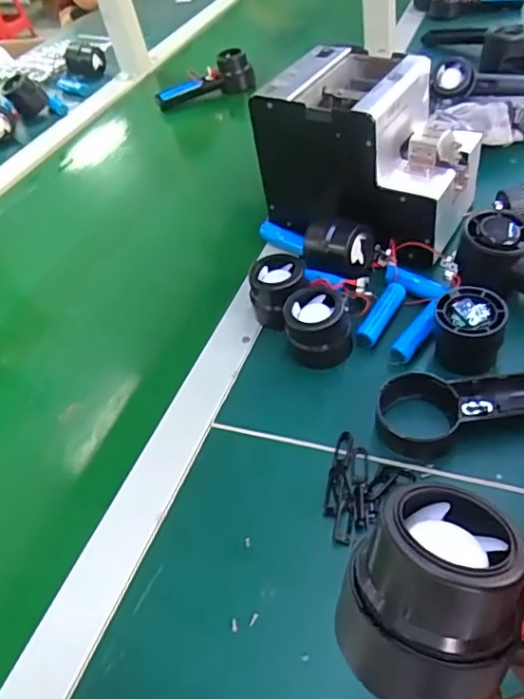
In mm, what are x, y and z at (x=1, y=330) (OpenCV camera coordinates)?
(-458, -37, 1046)

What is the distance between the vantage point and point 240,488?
0.41 meters

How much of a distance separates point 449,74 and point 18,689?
73.2 centimetres

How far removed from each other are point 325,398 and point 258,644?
17.7cm

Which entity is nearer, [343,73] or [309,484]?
[309,484]

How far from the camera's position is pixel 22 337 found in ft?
3.52

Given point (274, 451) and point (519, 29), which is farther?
point (519, 29)

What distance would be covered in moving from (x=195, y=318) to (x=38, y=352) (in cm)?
31.1

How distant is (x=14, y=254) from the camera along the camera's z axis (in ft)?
3.22

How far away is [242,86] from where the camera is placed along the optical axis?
0.86 m

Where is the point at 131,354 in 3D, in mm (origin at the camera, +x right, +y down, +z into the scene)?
(-268, 9, 1206)

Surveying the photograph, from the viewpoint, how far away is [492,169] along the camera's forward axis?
23.96 inches

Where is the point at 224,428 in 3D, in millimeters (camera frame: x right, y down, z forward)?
(-27, 60, 437)

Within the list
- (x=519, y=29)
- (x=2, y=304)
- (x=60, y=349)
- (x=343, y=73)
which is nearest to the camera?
(x=343, y=73)

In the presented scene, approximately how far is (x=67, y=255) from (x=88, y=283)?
0.232ft

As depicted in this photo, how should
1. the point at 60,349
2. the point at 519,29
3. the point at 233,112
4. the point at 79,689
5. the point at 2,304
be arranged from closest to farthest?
the point at 79,689 → the point at 519,29 → the point at 233,112 → the point at 2,304 → the point at 60,349

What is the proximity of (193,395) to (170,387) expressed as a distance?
2.697 ft

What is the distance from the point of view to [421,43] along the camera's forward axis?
868 millimetres

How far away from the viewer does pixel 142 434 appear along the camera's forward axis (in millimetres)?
1285

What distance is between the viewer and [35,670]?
354mm

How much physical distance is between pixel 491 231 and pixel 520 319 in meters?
0.08

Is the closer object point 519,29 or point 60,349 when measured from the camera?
point 519,29

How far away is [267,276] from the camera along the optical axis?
49.3 cm
